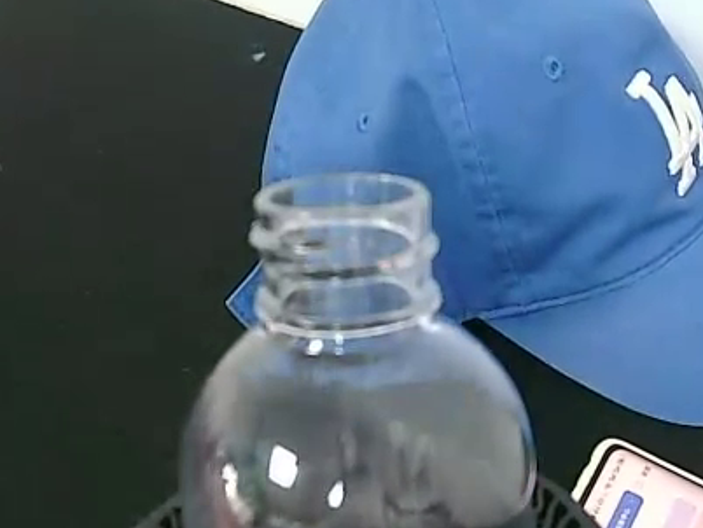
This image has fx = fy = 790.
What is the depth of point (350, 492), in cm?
9.4
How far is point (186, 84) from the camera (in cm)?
39.6
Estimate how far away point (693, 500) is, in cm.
27.8
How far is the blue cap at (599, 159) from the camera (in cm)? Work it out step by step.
True size ≈ 11.5 cm
Opposite edges: (486, 321), (677, 49)
Apparent size = √((677 − 486)² + (321 − 49)²) = 332 px
Depth = focal length × true size / apparent size = 790 × 11.5 / 332 = 27.4 cm
